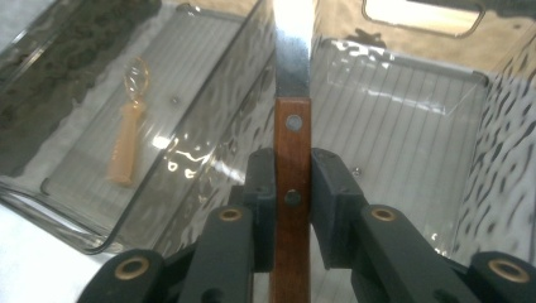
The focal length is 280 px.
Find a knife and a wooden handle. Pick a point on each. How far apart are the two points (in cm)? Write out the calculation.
Knife: at (292, 105), depth ≈ 8.5 cm
Wooden handle: at (121, 162), depth ≈ 24.1 cm
Gap across the image ≈ 13.8 cm
Depth gap = 24.1 - 8.5 = 15.6 cm
Distance = sqrt(gap across the image^2 + depth gap^2) = sqrt(13.8^2 + 15.6^2) = 20.8 cm
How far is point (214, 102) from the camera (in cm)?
19.0
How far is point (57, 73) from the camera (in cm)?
23.2
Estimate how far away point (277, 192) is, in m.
0.086
